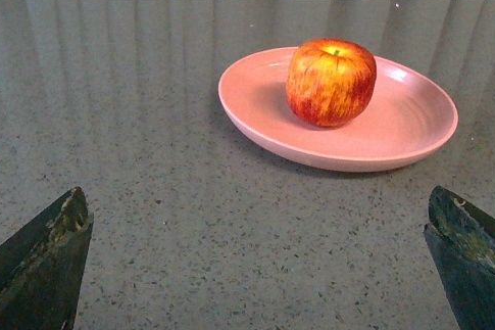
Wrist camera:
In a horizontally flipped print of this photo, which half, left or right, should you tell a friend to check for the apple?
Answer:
left
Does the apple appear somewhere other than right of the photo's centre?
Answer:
no
